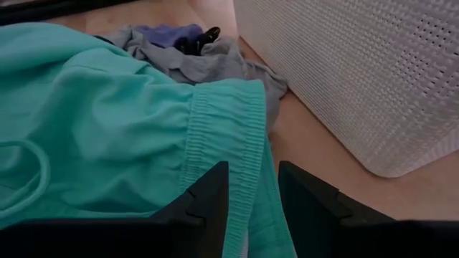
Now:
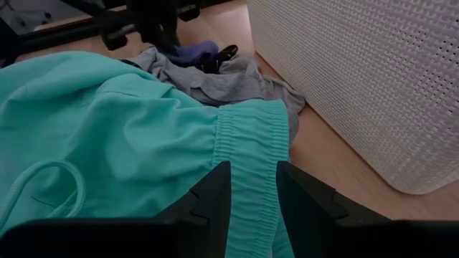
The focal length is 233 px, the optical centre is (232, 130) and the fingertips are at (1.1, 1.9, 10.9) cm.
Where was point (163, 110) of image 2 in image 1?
[134, 86]
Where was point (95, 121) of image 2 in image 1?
[60, 97]
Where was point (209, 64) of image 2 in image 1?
[190, 45]
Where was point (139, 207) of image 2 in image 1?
[109, 189]
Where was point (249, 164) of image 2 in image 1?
[225, 143]
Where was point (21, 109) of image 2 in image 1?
out of view
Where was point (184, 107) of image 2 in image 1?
[157, 83]
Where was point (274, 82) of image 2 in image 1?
[256, 67]
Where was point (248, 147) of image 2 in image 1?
[223, 125]
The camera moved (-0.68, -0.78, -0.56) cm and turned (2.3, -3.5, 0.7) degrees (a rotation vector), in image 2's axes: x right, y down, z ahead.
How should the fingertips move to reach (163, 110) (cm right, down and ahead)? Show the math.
Match in image 1: (134, 86)
Lens distortion: small
Corrected for the turn = (134, 86) rotated by (-2.3, 3.5, -0.7) degrees = (150, 98)
Disparity in x = 150 - 163 = -13 px
Pixels from centre = 150 - 232 = -82 px
Depth = (focal length * move right - pixels from centre * move ahead) / disparity = (233 * (-0.68) - (-82) * (-0.56)) / (-13) = (-158.44 - 45.92) / (-13) = -204.36 / (-13) = 15.7 cm
Right of the camera = (x - centre x) * depth / focal length = (163 - 232) * 15.7 / 233 = -4.6 cm
Down from the camera = (y - centre y) * depth / focal length = (110 - 130) * 15.7 / 233 = -1.3 cm
From the fingertips = (right, down, depth) - fingertips = (-4.6, -1.3, 15.7) - (1.1, 1.9, 10.9) = (-5.7, -3.2, 4.8) cm
Would closing now pinch that exact spot? no
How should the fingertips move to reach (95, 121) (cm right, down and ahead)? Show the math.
Match in image 1: (60, 97)
Lens distortion: small
Corrected for the turn = (60, 97) rotated by (-2.3, 3.5, -0.7) degrees = (81, 110)
Disparity in x = 81 - 95 = -14 px
Pixels from centre = 81 - 232 = -151 px
Depth = (focal length * move right - pixels from centre * move ahead) / disparity = (233 * (-0.68) - (-151) * (-0.56)) / (-14) = (-158.44 - 84.56) / (-14) = -243 / (-14) = 17.4 cm
Right of the camera = (x - centre x) * depth / focal length = (95 - 232) * 17.4 / 233 = -10.2 cm
Down from the camera = (y - centre y) * depth / focal length = (121 - 130) * 17.4 / 233 = -0.7 cm
From the fingertips = (right, down, depth) - fingertips = (-10.2, -0.7, 17.4) - (1.1, 1.9, 10.9) = (-11.3, -2.6, 6.5) cm
Would closing now pinch that exact spot? no
